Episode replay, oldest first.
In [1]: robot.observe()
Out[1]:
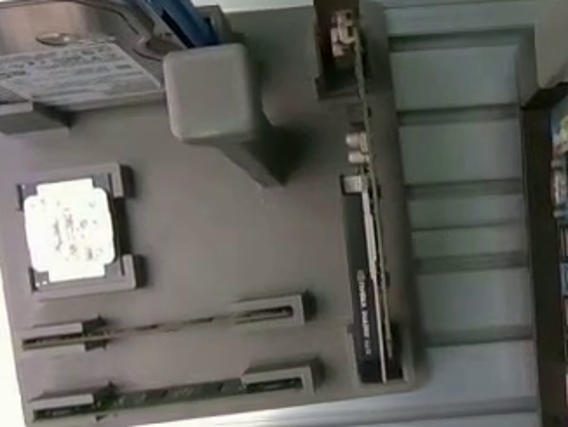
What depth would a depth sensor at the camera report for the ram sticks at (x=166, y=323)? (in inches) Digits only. 14.3
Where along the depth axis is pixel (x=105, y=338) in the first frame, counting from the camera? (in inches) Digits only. 14.4
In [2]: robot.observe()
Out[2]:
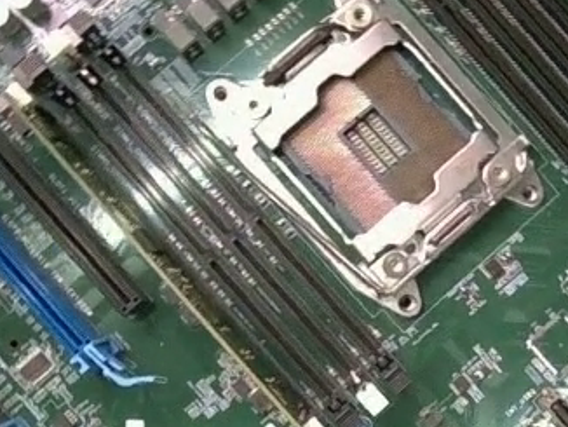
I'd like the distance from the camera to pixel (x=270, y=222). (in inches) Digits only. 9.1
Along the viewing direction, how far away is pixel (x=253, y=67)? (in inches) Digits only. 9.6
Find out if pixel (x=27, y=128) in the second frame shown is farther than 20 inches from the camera no
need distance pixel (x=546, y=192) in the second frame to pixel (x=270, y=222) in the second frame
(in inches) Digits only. 3.7
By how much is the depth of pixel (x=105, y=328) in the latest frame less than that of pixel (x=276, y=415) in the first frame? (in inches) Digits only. 5.0
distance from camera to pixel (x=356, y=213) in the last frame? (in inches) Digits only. 9.1
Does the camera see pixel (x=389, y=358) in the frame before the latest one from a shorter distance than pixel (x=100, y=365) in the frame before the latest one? yes
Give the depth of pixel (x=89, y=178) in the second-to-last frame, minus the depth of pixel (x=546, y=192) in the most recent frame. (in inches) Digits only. 5.4
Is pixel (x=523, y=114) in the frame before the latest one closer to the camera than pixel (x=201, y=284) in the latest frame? no
